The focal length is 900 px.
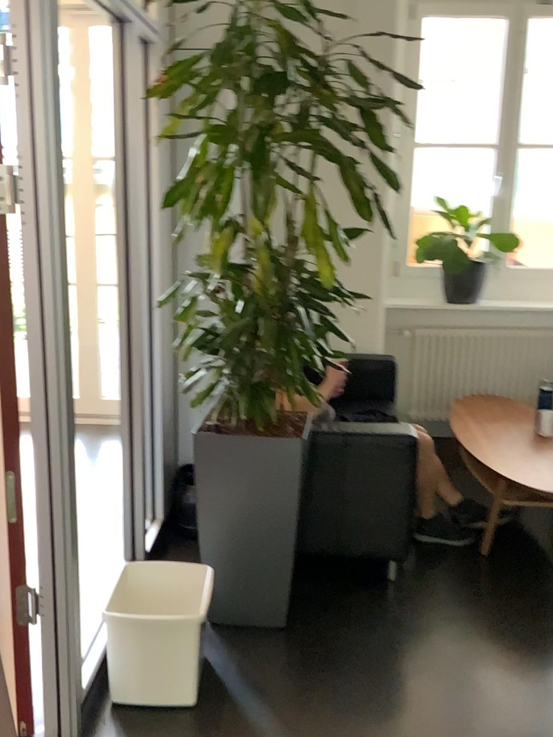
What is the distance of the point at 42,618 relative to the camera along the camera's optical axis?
246cm

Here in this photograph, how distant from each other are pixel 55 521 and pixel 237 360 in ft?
3.03

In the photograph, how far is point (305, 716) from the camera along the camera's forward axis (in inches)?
107

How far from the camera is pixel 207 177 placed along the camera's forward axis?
2.92 meters

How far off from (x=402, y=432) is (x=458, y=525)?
2.86 ft

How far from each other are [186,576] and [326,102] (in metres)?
1.63

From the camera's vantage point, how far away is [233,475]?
3.13 m

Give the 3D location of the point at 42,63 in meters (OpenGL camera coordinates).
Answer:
(-0.57, 0.74, -2.24)

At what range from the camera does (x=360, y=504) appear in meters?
3.59

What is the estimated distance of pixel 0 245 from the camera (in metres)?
2.29

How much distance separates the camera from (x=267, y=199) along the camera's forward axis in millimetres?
2908

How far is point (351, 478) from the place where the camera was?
11.7ft

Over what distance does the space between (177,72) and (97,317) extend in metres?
0.93

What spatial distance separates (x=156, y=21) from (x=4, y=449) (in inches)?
80.2

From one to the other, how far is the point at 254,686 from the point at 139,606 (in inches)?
18.7

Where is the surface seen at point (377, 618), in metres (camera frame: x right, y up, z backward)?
(0.38, -0.95, -3.39)

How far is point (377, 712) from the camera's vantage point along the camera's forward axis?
2.77 metres

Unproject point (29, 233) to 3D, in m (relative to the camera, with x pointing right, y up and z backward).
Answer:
(-0.62, 0.34, -2.28)
